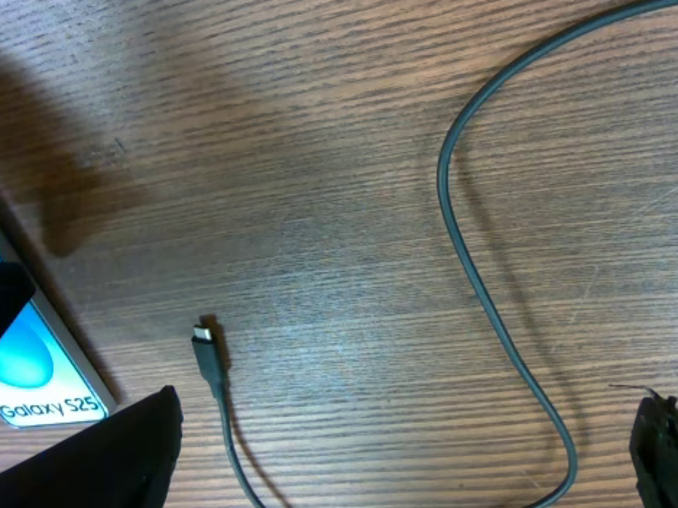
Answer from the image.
1. How far is it from the fingertips to the phone? Use meters. Leave out the unit.
0.231
